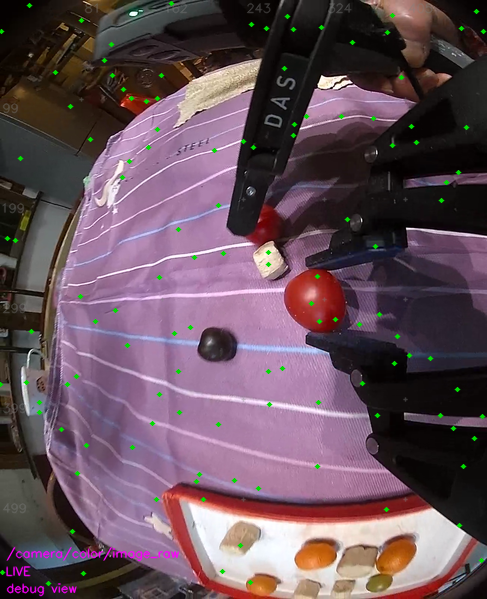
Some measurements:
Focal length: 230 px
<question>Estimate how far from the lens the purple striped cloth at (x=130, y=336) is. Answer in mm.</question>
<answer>237 millimetres.</answer>
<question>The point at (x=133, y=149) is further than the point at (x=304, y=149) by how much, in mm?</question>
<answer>185 millimetres.</answer>
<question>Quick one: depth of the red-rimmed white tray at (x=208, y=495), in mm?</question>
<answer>148 millimetres.</answer>
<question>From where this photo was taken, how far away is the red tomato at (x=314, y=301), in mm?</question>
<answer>107 millimetres.</answer>
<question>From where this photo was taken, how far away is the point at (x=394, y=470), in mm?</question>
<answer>49 millimetres.</answer>
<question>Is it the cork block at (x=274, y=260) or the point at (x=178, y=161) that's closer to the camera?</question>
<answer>The cork block at (x=274, y=260).</answer>
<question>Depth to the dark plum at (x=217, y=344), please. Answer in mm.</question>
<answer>167 millimetres.</answer>
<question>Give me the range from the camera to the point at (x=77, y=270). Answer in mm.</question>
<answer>357 millimetres.</answer>
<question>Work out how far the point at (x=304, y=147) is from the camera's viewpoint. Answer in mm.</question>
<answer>180 millimetres.</answer>
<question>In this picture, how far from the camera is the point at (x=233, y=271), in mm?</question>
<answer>190 millimetres.</answer>
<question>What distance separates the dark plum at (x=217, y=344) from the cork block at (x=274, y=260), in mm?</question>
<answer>74 millimetres.</answer>
